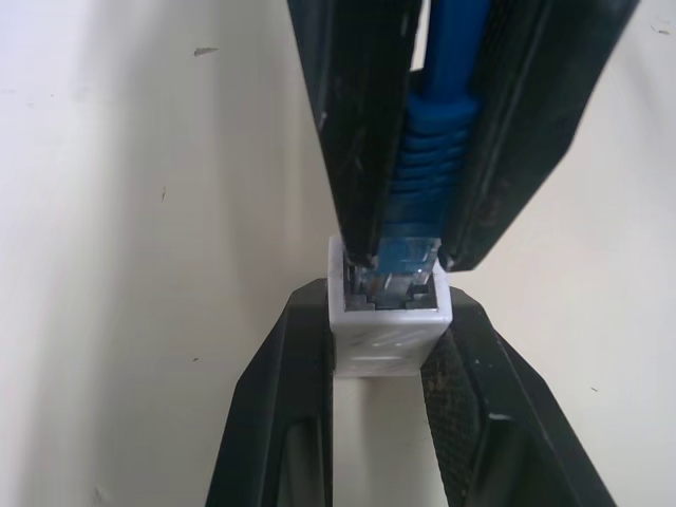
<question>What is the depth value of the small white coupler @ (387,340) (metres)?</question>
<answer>About 0.075 metres.</answer>
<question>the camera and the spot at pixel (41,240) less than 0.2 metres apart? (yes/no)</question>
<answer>Yes.</answer>
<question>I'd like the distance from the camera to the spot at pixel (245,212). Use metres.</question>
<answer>About 0.111 metres.</answer>
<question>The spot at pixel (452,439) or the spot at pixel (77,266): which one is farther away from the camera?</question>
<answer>The spot at pixel (77,266).</answer>
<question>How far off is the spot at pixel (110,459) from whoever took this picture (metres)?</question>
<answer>About 0.091 metres.</answer>
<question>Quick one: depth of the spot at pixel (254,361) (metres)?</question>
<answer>About 0.067 metres.</answer>
